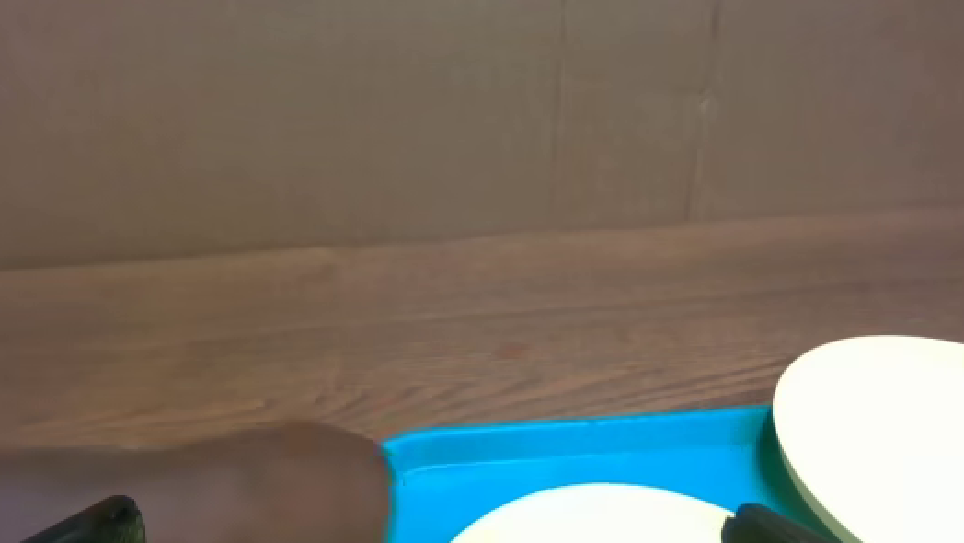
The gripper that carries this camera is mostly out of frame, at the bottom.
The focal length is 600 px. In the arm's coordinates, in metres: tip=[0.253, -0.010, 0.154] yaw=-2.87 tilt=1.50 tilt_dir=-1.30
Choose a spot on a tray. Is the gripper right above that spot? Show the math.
Tray: at (700, 453)
Spot straight below the gripper: below the picture
Gap right in the picture ≈ 0.143 m
Gap up in the picture ≈ 0.184 m
Picture right, in the arm's axes = (cos(yaw), sin(yaw)) = (cos(-2.87), sin(-2.87)) = (-0.963, -0.268)
Picture up, in the arm's axes = (-sin(yaw), cos(yaw)) = (0.268, -0.963)
Move = gap right · picture right + gap up · picture up = 0.143 · (-0.963, -0.268) + 0.184 · (0.268, -0.963) = (-0.088, -0.216) m
Target = tip + move = (0.253, -0.010) + (-0.088, -0.216) = (0.165, -0.226) m
Length of the move = √((-0.088)² + (-0.216)²) = 0.233 m
Lined up (within 0.02 m)? 0.233 ≥ 0.02, so no
